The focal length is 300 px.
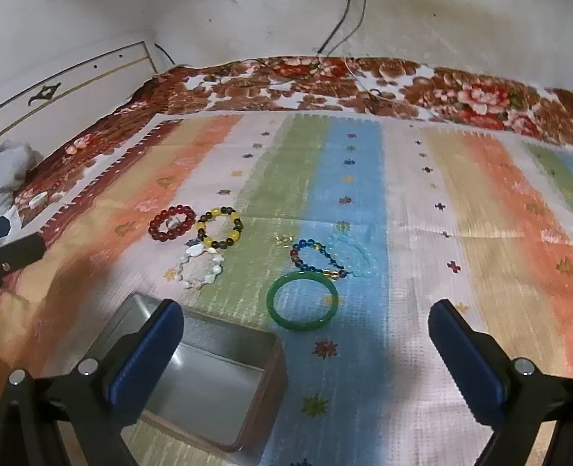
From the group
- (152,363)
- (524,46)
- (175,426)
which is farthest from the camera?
(524,46)

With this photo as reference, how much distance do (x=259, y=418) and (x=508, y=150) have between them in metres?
0.72

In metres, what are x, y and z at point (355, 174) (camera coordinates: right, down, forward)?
(0.115, -0.097, 0.484)

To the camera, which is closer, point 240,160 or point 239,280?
point 239,280

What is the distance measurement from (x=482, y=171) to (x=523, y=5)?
83.6 centimetres

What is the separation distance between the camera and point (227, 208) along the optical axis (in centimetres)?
43.4

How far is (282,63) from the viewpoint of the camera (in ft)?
3.29

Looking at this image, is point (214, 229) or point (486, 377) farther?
point (214, 229)

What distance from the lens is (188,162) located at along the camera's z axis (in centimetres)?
56.8

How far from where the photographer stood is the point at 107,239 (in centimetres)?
40.3

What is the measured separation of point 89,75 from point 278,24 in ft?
2.49

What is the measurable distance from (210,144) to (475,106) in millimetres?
758

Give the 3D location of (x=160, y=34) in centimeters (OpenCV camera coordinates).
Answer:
(-61.0, -90.9, 108.1)

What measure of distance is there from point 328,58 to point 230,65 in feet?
1.31

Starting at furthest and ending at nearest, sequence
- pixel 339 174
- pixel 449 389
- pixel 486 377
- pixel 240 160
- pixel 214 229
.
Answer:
1. pixel 240 160
2. pixel 339 174
3. pixel 214 229
4. pixel 449 389
5. pixel 486 377

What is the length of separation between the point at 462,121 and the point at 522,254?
515 millimetres

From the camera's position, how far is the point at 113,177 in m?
0.56

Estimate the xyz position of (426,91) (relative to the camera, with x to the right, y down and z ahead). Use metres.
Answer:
(0.429, -0.437, 0.778)

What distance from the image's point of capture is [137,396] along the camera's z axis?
7.0cm

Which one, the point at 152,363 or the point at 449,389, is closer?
the point at 152,363

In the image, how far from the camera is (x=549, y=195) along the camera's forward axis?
40.2cm

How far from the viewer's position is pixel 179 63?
1.17 m

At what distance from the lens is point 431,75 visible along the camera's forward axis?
0.79 m
